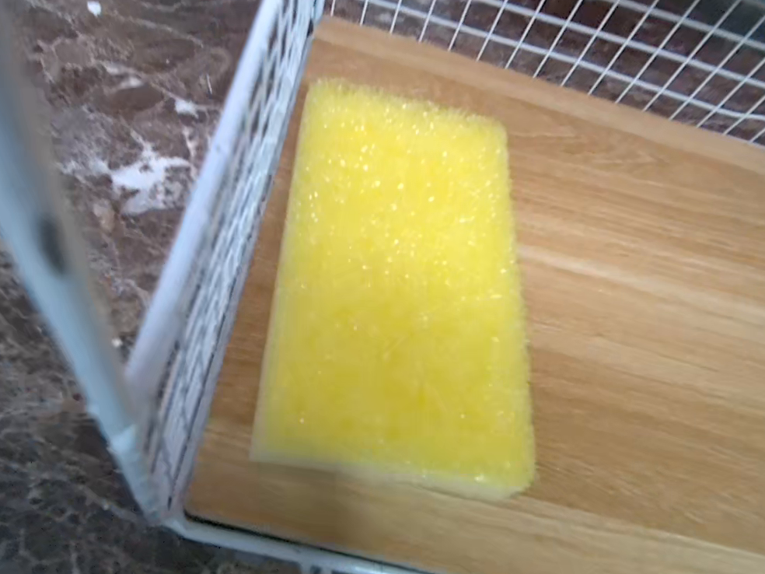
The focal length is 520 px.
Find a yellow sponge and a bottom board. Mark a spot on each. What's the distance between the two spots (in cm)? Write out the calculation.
Yellow sponge: at (396, 285), depth ~ 14.5 cm
Bottom board: at (721, 348), depth ~ 18.1 cm
Gap across the image ~ 11.9 cm
Depth gap = 18.1 - 14.5 = 3.6 cm
Distance = sqrt(gap across the image**2 + depth gap**2) = sqrt(11.9**2 + 3.6**2) = 12.4 cm
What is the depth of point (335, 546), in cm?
13.2
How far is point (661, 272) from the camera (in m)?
0.191
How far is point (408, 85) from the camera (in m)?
0.210
